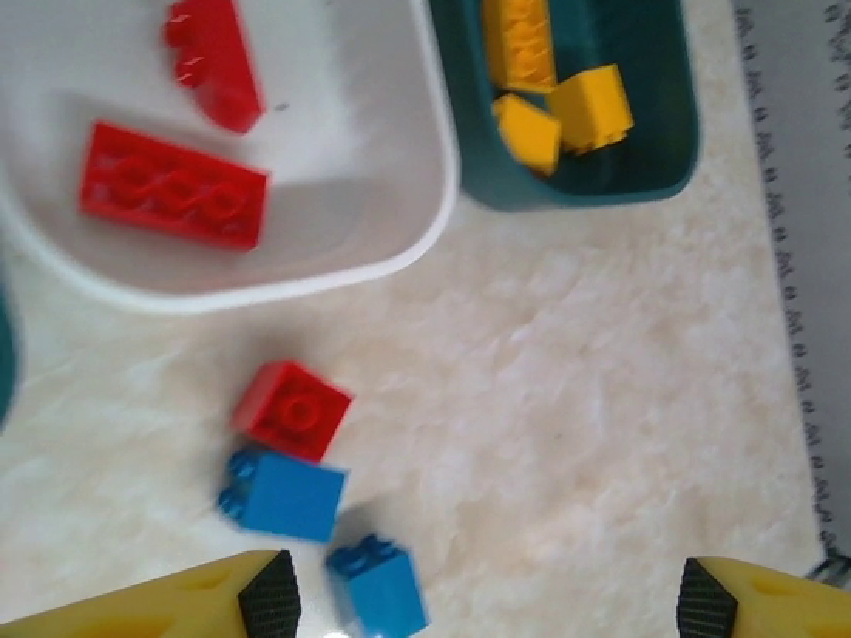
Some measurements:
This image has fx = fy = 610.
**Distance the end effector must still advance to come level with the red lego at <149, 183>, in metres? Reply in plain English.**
The along-axis distance from the fingertips to the red lego at <149, 183> works out to 0.165 m.

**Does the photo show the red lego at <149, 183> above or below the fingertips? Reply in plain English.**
The red lego at <149, 183> appears above the fingertips in the photo.

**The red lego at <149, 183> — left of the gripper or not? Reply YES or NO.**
YES.

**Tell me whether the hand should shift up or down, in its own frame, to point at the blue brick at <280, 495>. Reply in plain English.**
In gripper coordinates, pointing straight at the blue brick at <280, 495> requires the gripper to move down.

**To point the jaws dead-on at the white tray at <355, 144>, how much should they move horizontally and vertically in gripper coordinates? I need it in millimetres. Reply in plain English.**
The alignment correction needed for the white tray at <355, 144> in gripper coordinates is 65 mm left and 38 mm up.

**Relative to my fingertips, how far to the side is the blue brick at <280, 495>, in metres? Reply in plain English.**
With respect to the gripper tips, the lateral displacement of the blue brick at <280, 495> is 0.084 m left.

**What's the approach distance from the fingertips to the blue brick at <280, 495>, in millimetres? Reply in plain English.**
The fingertips would come level with the blue brick at <280, 495> after a forward move of 127 mm.

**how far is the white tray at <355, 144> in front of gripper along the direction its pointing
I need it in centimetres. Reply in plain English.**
The along-axis distance from the fingertips to the white tray at <355, 144> works out to 24.3 cm.

